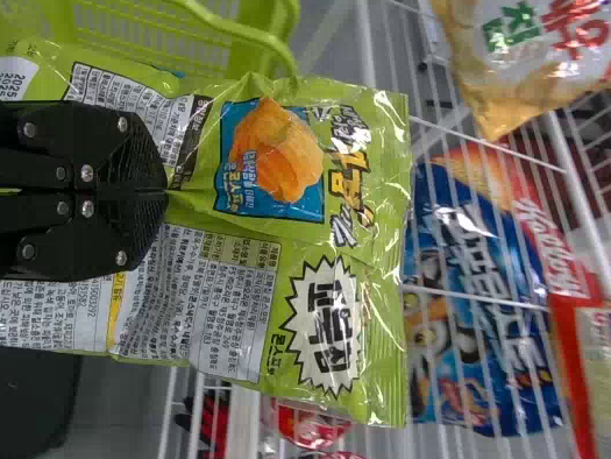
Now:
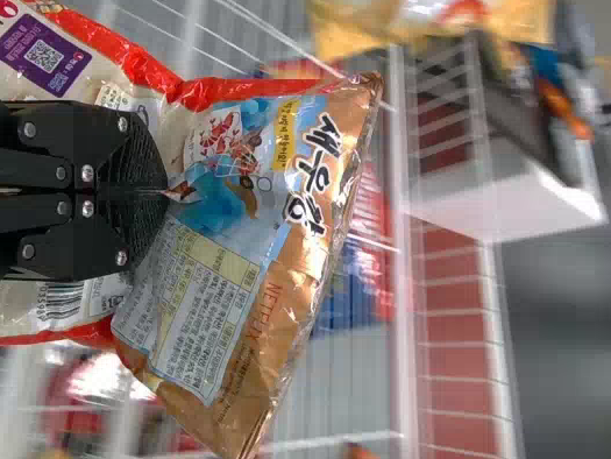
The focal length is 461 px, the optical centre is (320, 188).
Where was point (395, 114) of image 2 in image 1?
[568, 175]
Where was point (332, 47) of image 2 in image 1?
[494, 125]
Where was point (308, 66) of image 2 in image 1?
[478, 148]
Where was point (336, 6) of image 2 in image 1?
[491, 87]
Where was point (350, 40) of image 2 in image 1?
[512, 115]
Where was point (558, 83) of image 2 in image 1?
out of view
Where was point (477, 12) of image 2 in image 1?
out of view
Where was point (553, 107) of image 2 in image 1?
out of view
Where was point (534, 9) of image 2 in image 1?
out of view
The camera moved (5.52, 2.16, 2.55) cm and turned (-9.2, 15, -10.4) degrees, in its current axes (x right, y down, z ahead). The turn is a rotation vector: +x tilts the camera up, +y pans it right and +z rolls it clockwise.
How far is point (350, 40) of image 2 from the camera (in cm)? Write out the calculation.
In image 1: (512, 115)
Lens distortion: small
Without the rotation = (512, 115) rotated by (9.2, -15, 10.4) degrees = (402, 69)
Disparity in x = 402 - 350 = 52 px
Pixels from centre = 402 - 320 = 82 px
Depth = (focal length * move right - pixels from centre * move ahead) / disparity = (461 * 5.52 - 82 * 2.55) / 52 = (2544.72 - 209.1) / 52 = 2335.62 / 52 = 44.9 cm
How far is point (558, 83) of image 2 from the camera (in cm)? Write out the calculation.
In image 1: out of view, so can't triangulate
Depth ~ 146.1 cm
